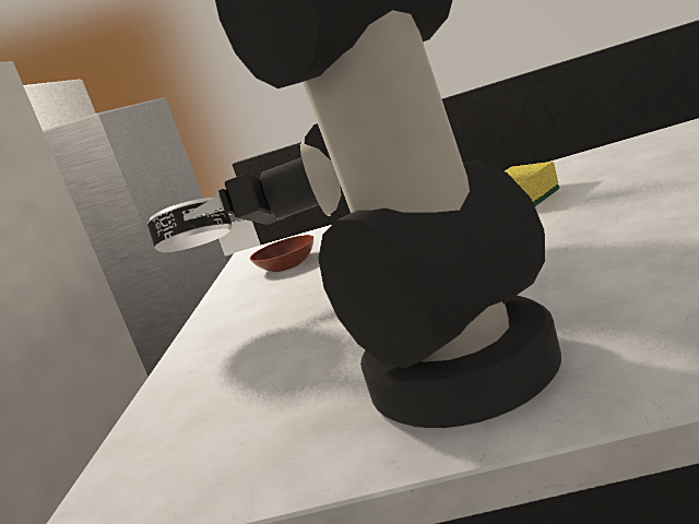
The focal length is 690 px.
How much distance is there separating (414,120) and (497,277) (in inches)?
4.46

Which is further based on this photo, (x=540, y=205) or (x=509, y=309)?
(x=540, y=205)

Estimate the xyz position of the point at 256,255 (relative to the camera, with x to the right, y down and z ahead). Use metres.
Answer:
(-0.128, -0.008, 0.953)

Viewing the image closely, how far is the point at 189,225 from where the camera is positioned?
702mm

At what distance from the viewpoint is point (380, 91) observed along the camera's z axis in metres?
0.414

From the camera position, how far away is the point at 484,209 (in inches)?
17.50

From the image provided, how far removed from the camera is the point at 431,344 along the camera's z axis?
42.3cm

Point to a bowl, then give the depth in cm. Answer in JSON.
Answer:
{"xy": [282, 249], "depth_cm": 97.5}

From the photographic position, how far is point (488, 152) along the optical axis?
1.280 meters

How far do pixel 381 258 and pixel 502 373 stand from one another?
4.11 inches

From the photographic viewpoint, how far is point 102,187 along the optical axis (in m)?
1.609

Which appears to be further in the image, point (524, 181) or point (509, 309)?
point (524, 181)

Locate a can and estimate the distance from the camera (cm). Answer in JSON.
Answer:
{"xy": [187, 231], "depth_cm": 70.1}

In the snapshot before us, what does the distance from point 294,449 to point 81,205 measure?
1.316 metres

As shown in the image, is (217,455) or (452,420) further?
(217,455)

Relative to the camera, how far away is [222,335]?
29.53 inches

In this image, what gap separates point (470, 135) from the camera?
127.3 centimetres

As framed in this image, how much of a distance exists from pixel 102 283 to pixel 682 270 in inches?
34.94

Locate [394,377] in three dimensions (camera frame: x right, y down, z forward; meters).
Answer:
(0.030, 0.076, 0.455)
